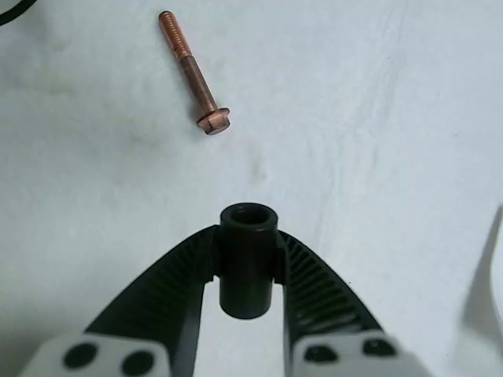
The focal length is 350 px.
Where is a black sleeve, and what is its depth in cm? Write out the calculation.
Pixel: (247, 271)
Opposite edges: (249, 203), (249, 319)
Span in pixels = 319 - 203 = 116 px
Actual span ≈ 4.3 cm
Distance = focal length × actual span / span in pixels = 350 × 4.3 / 116 = 13.0 cm
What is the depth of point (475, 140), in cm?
23.8
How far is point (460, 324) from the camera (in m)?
0.24
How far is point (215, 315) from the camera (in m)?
0.21
